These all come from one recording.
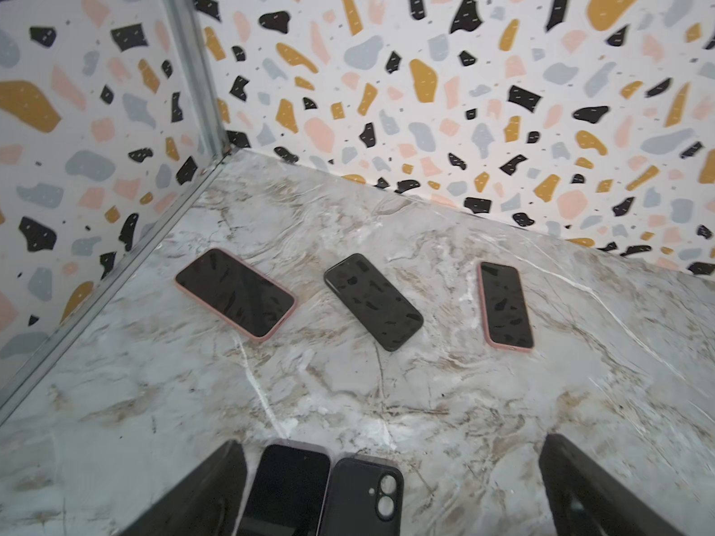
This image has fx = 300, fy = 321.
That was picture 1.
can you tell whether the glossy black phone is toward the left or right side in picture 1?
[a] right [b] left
a
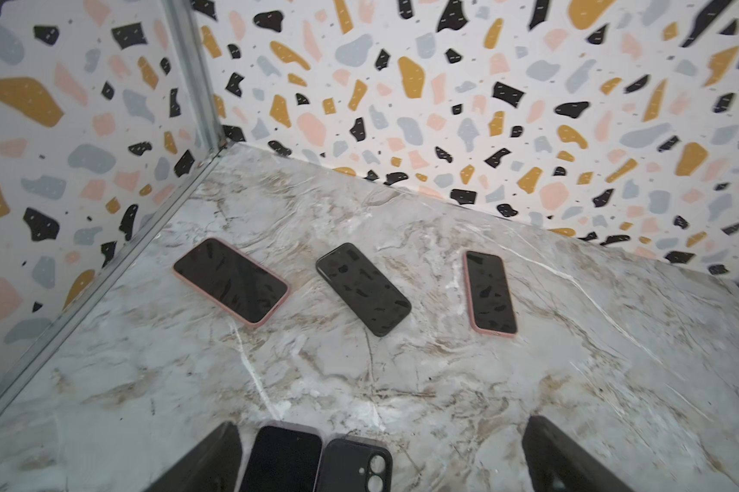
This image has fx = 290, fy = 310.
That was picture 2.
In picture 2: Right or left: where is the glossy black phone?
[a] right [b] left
a
